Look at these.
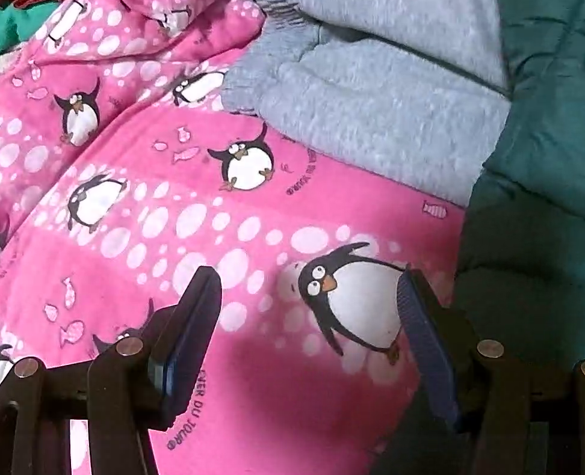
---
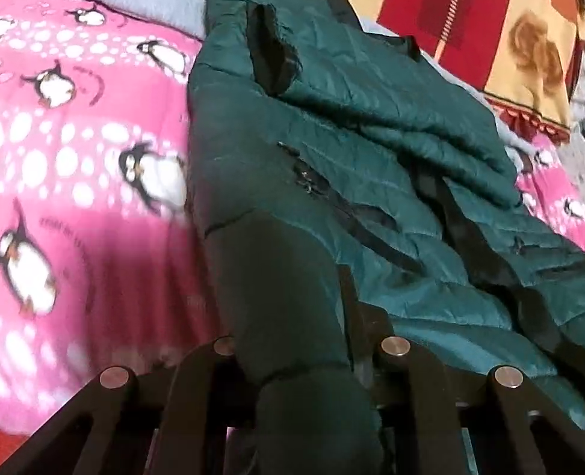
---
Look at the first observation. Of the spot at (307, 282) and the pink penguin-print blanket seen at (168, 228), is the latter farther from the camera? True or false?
True
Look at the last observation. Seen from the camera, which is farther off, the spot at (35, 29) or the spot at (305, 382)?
The spot at (35, 29) is further away.
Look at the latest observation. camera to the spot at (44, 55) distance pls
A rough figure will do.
About 0.24 m.
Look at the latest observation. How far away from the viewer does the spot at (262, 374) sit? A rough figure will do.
Around 0.07 m.
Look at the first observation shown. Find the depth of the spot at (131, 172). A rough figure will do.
Maybe 0.25 m.
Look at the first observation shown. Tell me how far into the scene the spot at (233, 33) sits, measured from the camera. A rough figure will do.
Roughly 0.31 m.
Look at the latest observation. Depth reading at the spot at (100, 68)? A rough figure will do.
0.25 m.
